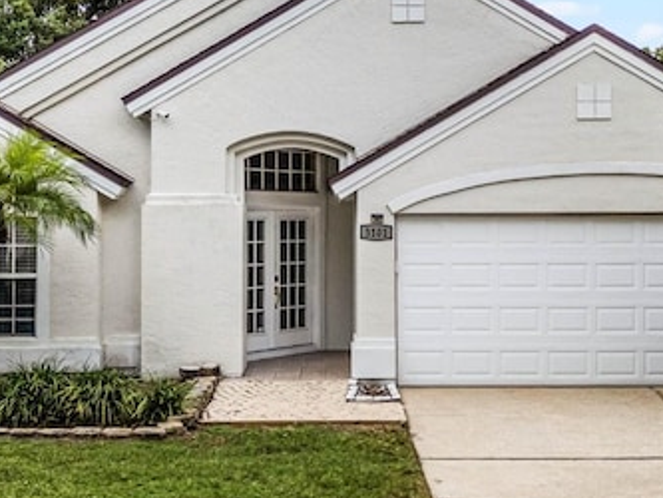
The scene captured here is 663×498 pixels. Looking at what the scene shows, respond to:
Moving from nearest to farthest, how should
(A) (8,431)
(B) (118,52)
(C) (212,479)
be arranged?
(C) (212,479)
(A) (8,431)
(B) (118,52)

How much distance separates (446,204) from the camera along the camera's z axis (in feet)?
38.6

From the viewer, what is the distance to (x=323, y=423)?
380 inches

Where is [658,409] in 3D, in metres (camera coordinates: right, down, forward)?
(3.89, 1.90, 10.47)

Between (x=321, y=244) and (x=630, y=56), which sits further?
(x=321, y=244)

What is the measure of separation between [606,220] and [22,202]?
7.55 metres

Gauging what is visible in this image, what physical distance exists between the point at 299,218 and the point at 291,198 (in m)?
0.38

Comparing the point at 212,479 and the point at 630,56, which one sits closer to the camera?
the point at 212,479

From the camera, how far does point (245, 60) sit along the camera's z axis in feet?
41.2

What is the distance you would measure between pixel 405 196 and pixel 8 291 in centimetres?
591

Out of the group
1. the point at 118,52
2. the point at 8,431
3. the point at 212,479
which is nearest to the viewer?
the point at 212,479

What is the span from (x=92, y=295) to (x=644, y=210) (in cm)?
782

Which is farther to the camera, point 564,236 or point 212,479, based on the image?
point 564,236

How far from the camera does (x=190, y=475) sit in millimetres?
7632

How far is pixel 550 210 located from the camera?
11739mm

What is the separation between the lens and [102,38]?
13665 mm

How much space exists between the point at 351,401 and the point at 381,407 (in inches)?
18.4

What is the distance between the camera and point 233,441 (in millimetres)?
8897

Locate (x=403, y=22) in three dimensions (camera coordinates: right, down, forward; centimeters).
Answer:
(106, -335, 1271)

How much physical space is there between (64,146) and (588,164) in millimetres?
7587

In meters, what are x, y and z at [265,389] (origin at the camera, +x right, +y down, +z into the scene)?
(-0.87, 1.84, 11.54)

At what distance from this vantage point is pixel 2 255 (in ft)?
41.3

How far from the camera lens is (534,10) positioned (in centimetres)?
1290
